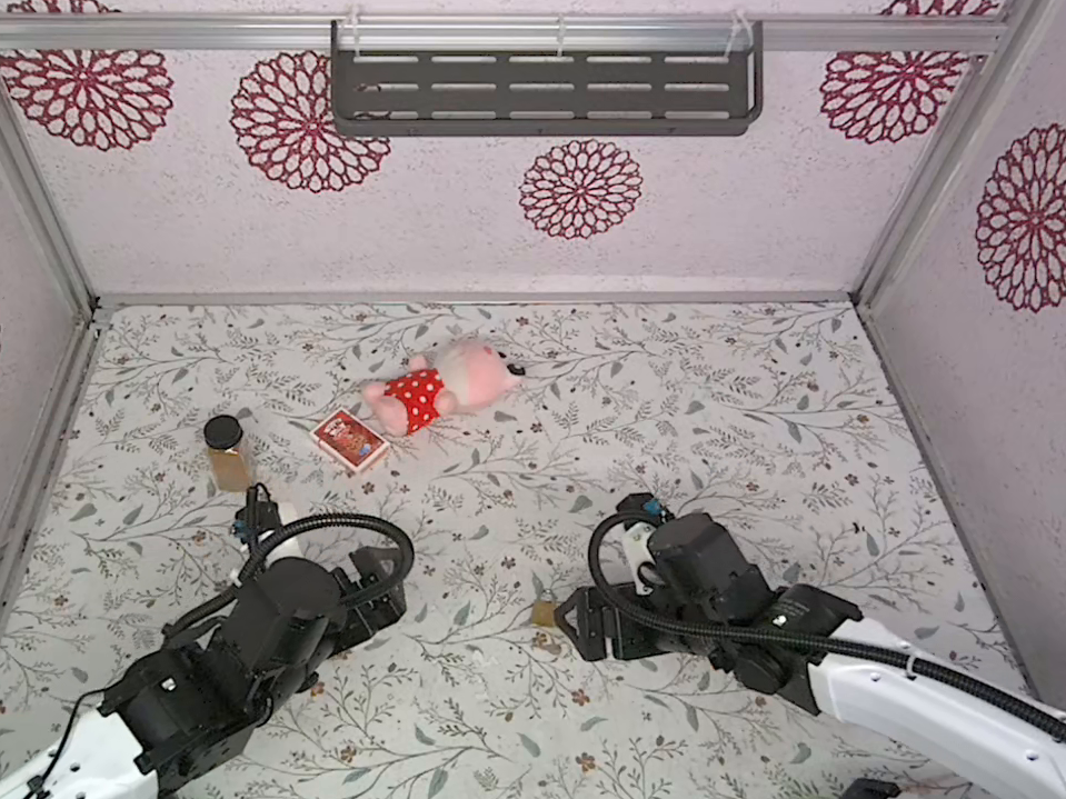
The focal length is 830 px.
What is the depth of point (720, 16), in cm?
94.8
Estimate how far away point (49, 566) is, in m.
0.962
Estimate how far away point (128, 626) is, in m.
0.916
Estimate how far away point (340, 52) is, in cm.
94.3
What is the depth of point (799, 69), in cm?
101.2
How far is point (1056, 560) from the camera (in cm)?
91.0
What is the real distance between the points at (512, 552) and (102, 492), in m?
0.513
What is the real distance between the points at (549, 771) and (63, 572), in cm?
58.7
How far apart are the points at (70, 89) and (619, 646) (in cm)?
89.7
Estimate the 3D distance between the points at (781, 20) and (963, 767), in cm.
78.5
